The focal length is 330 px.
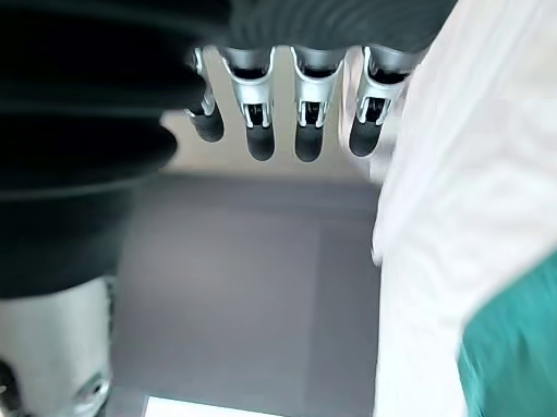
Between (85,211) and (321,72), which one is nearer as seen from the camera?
(85,211)

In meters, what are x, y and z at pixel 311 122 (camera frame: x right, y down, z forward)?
(0.016, -0.041, 0.160)

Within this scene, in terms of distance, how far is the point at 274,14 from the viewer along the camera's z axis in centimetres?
6.6

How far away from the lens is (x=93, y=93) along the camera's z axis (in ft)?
0.167

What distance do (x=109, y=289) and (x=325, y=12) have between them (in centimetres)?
7.7

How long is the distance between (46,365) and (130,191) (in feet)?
0.168

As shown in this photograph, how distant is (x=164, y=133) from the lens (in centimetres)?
6.4

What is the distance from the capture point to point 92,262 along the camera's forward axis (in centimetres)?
6.9

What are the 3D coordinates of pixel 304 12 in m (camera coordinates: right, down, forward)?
(0.005, -0.038, 0.066)

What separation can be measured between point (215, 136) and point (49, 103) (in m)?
0.124

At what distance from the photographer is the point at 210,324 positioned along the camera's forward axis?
1.164 m

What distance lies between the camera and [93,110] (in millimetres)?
53

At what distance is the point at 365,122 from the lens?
0.472 feet

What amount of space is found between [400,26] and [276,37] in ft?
0.088

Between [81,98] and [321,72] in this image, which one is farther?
[321,72]

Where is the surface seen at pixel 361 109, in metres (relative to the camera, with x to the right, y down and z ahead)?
(0.034, -0.041, 0.139)

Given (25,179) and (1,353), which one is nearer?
(25,179)

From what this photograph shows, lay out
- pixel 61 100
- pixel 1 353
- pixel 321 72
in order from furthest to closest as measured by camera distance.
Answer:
1. pixel 321 72
2. pixel 1 353
3. pixel 61 100

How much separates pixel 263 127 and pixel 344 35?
8.8cm

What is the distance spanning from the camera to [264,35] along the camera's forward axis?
72mm

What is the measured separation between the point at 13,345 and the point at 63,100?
2.26 inches

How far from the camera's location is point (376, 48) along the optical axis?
0.306ft

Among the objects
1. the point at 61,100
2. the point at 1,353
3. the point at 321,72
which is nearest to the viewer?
the point at 61,100
